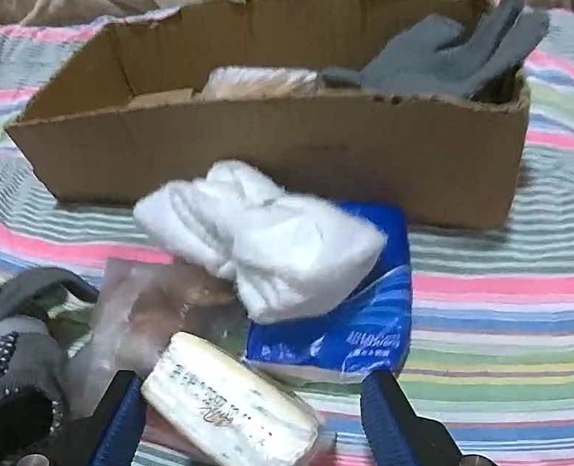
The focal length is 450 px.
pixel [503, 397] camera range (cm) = 14.6
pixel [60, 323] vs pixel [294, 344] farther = pixel [60, 323]
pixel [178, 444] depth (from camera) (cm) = 14.8
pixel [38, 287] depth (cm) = 16.6
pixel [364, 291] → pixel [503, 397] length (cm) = 6.8
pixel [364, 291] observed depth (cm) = 16.4
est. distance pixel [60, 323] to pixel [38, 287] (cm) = 3.3
